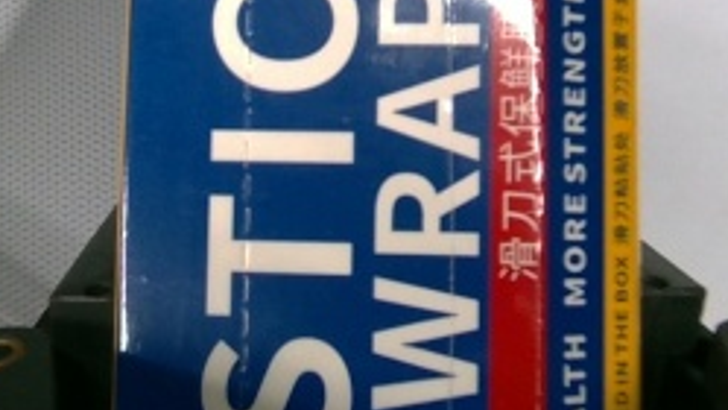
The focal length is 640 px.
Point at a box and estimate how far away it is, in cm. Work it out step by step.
Location: (378, 311)
Opposite edges: (124, 184), (635, 184)
Size in the image = 635 - 124 = 511 px
Real size ≈ 5.4 cm
Depth = focal length · real size / size in the image = 640 · 5.4 / 511 = 6.8 cm
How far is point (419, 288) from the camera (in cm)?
6.6
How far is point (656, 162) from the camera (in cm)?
22.7
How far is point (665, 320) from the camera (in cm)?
7.5
